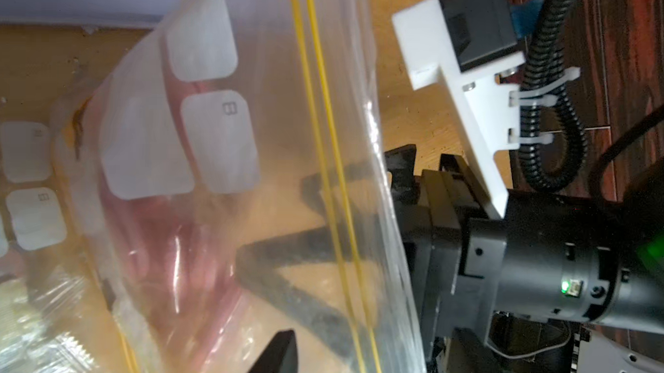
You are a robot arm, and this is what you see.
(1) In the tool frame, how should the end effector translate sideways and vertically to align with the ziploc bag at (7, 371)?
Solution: left 0.159 m / down 0.055 m
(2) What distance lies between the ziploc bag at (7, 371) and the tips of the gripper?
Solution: ~0.171 m
